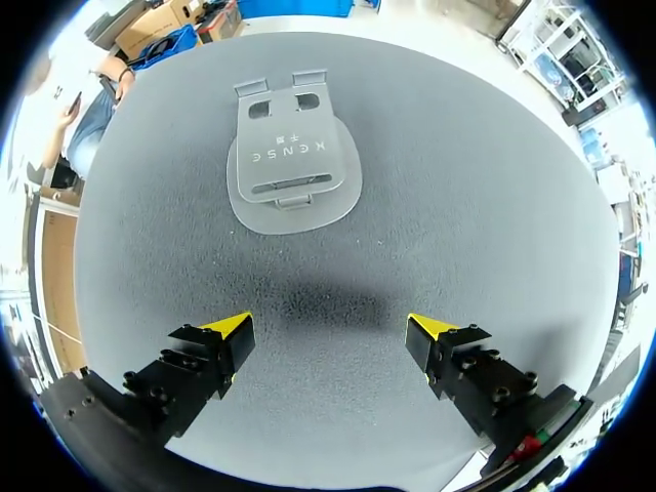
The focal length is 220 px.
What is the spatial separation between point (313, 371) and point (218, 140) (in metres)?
0.17

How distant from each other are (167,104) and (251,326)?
20.4 cm

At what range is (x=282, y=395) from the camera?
11.4cm

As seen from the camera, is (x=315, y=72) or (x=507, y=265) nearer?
(x=315, y=72)

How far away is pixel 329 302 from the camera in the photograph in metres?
0.12

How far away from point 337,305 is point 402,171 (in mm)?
92

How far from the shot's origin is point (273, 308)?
0.12 meters

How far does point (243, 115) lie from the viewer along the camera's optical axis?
0.361 feet

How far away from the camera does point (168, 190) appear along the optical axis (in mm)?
121

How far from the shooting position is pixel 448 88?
139mm

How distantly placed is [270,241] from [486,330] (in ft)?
0.55

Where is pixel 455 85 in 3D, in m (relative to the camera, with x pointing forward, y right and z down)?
(0.140, 0.119, -0.148)

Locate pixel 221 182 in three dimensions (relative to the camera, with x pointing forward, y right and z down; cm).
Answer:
(12.3, -6.9, -3.7)

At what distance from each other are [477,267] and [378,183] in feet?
0.30

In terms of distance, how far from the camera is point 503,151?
13.6cm

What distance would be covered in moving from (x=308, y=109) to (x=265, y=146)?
36 mm

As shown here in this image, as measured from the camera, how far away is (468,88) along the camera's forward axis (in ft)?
0.46

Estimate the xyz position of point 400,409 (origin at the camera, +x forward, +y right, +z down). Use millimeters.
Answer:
(115, 51, 122)

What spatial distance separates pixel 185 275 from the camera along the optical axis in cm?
11.7
